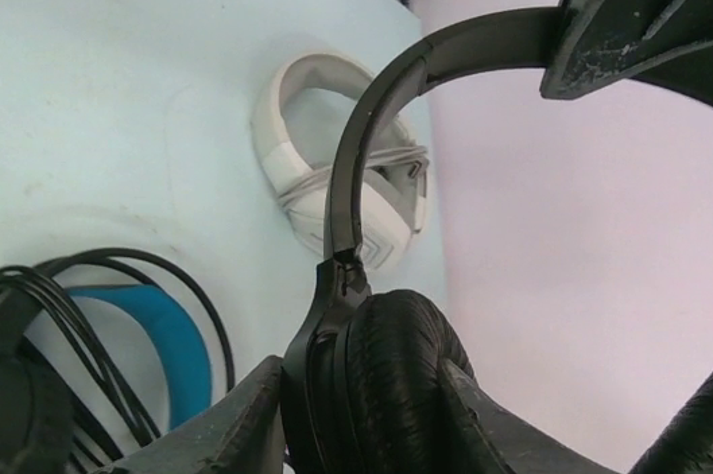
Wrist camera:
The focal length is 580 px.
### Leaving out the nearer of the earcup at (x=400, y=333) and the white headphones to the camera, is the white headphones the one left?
yes

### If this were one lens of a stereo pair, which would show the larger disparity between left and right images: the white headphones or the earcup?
the earcup

